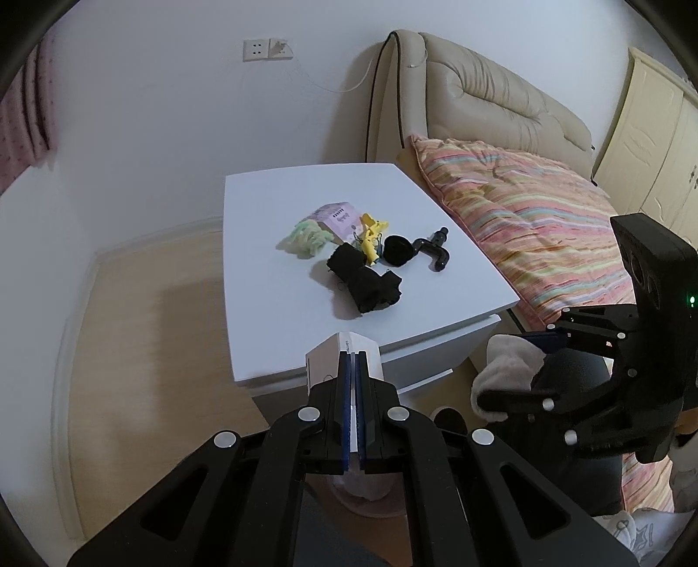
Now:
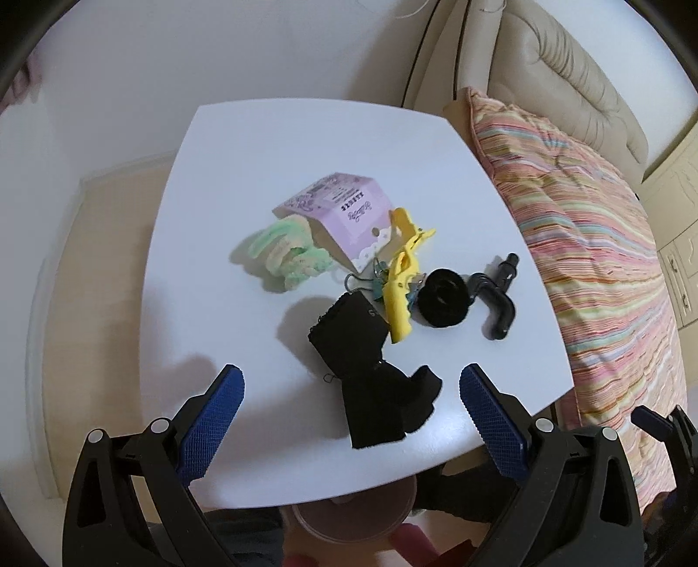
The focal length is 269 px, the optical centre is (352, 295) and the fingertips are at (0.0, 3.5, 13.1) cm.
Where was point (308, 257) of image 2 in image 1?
[321, 233]
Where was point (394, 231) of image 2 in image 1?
[364, 227]
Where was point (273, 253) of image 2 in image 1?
[302, 236]
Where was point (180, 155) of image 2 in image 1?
[228, 203]
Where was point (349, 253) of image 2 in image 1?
[341, 237]
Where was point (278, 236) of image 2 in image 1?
[302, 228]
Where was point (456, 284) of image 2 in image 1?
[404, 243]
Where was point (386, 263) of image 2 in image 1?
[361, 238]
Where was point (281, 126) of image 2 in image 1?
[287, 184]
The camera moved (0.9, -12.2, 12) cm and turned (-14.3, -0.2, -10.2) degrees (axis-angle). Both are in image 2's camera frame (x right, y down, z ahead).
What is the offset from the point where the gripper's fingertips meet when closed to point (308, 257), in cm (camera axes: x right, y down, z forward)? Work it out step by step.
Same point in image 1: (321, 233)
Lens distortion: small
With the camera's turn undone = (321, 233) rotated by (14.3, 0.2, 10.2) degrees = (338, 152)
Shift in y = 152 - 257 = -105 px
Pixels from centre = 152 - 295 = -143 px
Depth = (focal length * move down - pixels from centre * move ahead) / shift = (269 * (-12.2) - (-143) * 12) / (-105) = (-3281.8 - (-1716)) / (-105) = -1565.8 / (-105) = 14.9 cm
Right of the camera = (x - centre x) * depth / focal length = (308 - 352) * 14.9 / 269 = -2.4 cm
Down from the camera = (y - centre y) * depth / focal length = (257 - 295) * 14.9 / 269 = -2.1 cm
From the fingertips = (right, down, depth) - fingertips = (-2.4, -2.1, 14.9) - (0.0, 3.5, 13.1) = (-2.4, -5.6, 1.8) cm
If I closed now, would that point be between the fingertips? no
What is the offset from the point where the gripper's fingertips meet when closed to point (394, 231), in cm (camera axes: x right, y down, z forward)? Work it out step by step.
Same point in image 1: (364, 227)
Lens distortion: small
With the camera's turn undone = (364, 227) rotated by (14.3, 0.2, 10.2) degrees = (386, 153)
Shift in y = 153 - 231 = -78 px
Pixels from centre = 153 - 295 = -142 px
Depth = (focal length * move down - pixels from centre * move ahead) / shift = (269 * (-12.2) - (-142) * 12) / (-78) = (-3281.8 - (-1704)) / (-78) = -1577.8 / (-78) = 20.2 cm
Right of the camera ~ 3.2 cm
Down from the camera ~ -5.0 cm
From the fingertips = (right, down, depth) - fingertips = (3.2, -5.0, 20.2) - (0.0, 3.5, 13.1) = (3.2, -8.5, 7.1) cm
If I closed now, would that point be between the fingertips? no
